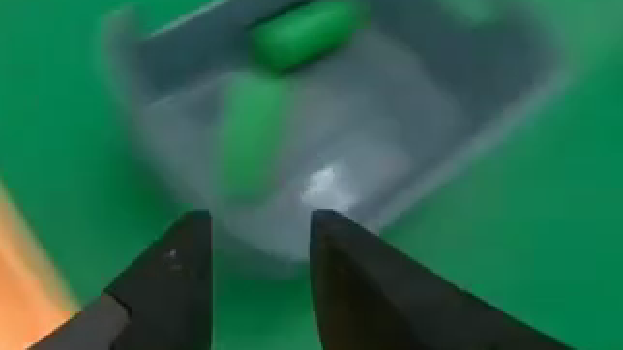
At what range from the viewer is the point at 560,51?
336mm

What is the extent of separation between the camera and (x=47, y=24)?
1.160 feet

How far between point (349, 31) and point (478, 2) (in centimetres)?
7.3

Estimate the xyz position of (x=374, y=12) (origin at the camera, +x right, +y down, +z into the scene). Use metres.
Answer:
(0.038, -0.102, 0.402)

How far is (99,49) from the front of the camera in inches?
14.03

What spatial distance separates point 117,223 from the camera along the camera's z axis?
310 millimetres

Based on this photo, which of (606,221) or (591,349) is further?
(606,221)

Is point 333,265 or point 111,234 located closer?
point 333,265

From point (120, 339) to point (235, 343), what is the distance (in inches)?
9.78

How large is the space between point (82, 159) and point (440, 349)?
11.40 inches

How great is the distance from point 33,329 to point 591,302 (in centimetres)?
29.0

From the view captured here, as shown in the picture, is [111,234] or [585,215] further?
[585,215]

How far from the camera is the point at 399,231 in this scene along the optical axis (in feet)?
1.173

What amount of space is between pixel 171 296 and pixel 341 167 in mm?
293

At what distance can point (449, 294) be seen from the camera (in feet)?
0.256

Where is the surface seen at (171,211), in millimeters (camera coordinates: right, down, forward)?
(-74, 19, 323)

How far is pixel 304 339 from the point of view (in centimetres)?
31.4

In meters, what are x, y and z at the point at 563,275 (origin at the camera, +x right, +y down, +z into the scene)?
(0.135, 0.054, 0.376)

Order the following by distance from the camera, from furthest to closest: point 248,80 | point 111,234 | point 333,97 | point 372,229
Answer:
point 333,97 → point 248,80 → point 111,234 → point 372,229

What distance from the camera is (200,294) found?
0.262ft

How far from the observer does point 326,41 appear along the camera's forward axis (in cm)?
37.2

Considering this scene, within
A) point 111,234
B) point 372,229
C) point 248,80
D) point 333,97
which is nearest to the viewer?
point 372,229

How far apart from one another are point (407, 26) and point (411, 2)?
0.015m
